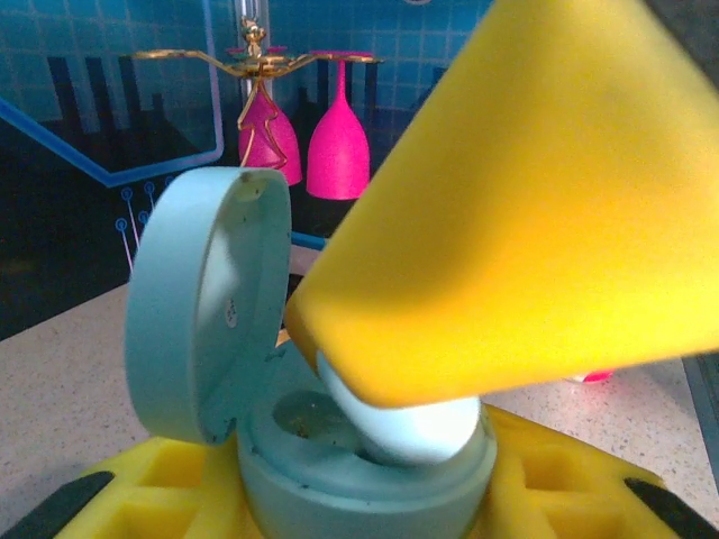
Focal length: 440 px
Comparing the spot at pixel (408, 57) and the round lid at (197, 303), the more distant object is the spot at pixel (408, 57).
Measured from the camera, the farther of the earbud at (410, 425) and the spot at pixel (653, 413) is the spot at pixel (653, 413).
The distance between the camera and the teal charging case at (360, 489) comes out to 2 inches.
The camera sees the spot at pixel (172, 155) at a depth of 26 inches.
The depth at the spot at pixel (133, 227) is 24 inches.
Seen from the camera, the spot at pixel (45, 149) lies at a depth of 20 inches.
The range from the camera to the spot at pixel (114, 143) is 22 inches.
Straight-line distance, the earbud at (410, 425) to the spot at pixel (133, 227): 26 inches.
